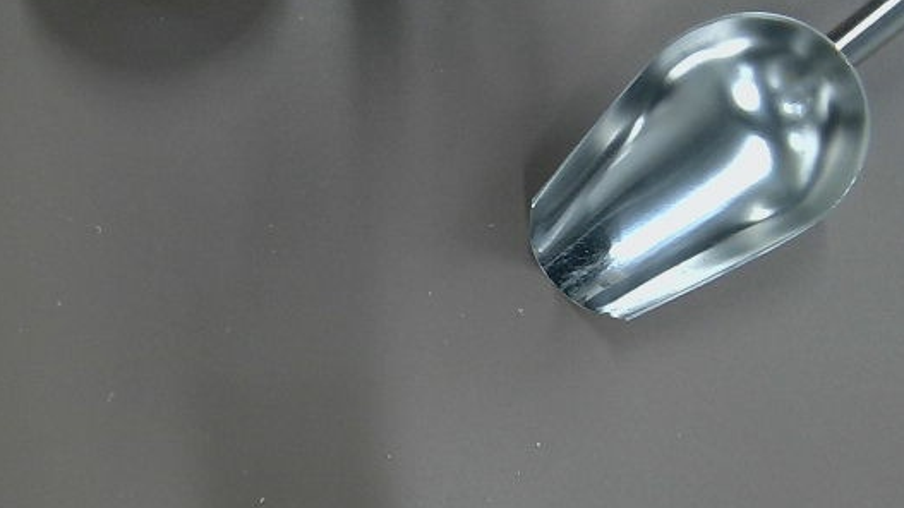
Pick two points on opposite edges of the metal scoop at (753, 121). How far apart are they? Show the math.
Physical size ≈ 9.7 cm
Endpoints: (705, 25), (807, 227)
Apparent size = √((807 - 705)² + (227 - 25)²) = 226 px
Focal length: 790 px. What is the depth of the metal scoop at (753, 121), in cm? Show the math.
Distance from the camera = focal length · physical size / apparent size = 790 · 9.7 / 226 = 33.9 cm
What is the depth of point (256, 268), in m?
0.384
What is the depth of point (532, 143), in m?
0.379
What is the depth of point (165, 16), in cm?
38.9
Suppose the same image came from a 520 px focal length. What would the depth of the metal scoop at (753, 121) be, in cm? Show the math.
Distance from the camera = focal length · physical size / apparent size = 520 · 9.7 / 226 = 22.3 cm
